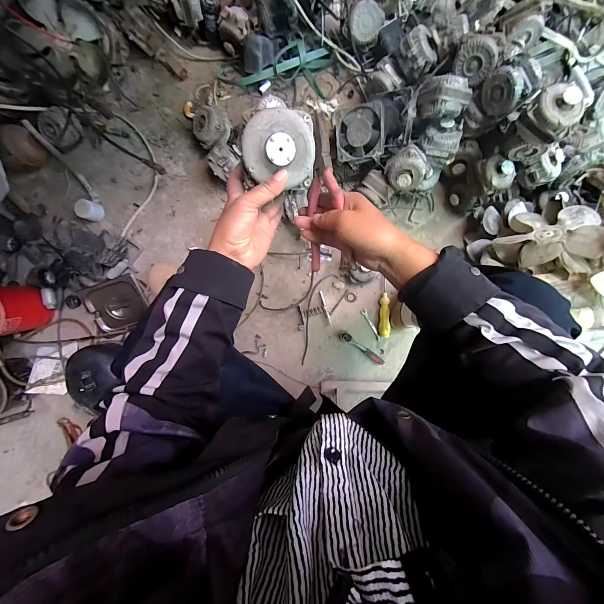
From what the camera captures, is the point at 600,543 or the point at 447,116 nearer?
the point at 600,543

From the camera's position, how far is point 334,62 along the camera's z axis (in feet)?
2.33

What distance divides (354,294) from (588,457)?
2.051 feet

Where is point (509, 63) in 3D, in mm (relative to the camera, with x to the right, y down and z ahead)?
(391, -450, 526)

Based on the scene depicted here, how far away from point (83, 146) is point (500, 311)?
3.302ft

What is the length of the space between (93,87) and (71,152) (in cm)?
17.8

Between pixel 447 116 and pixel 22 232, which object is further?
pixel 22 232

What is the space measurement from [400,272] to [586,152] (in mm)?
681

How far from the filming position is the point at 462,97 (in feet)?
1.86

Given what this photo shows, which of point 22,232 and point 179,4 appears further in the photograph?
point 22,232

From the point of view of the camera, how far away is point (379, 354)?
804 mm

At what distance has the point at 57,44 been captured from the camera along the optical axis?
2.058 ft

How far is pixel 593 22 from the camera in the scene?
0.68 meters

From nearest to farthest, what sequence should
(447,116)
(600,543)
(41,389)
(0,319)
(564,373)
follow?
(600,543) → (564,373) → (447,116) → (0,319) → (41,389)

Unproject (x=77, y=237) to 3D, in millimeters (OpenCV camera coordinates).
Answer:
(-624, -178, 777)

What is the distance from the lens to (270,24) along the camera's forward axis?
2.249 ft

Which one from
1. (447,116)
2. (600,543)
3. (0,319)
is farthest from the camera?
(0,319)

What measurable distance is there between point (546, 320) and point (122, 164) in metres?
0.99

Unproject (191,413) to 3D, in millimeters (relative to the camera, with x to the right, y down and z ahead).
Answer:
(-120, 121, 302)

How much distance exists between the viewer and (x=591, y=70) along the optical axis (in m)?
0.70

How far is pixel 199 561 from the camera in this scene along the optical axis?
145 millimetres

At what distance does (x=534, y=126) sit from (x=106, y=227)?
1008mm

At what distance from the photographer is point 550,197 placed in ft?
2.26
